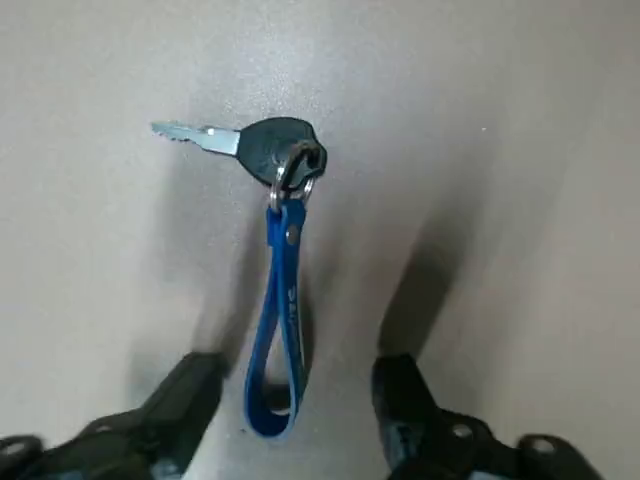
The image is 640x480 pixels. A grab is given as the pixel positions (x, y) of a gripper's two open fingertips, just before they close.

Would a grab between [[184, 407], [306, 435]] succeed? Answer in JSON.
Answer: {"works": false, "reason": "off_balance"}

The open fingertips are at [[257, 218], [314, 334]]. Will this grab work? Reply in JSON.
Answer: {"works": false, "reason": "too_narrow"}

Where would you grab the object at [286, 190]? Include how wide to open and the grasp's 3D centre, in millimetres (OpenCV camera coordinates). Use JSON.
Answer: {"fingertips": [[232, 289], [333, 269]], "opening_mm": 41, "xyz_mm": [-16, 14, 154]}

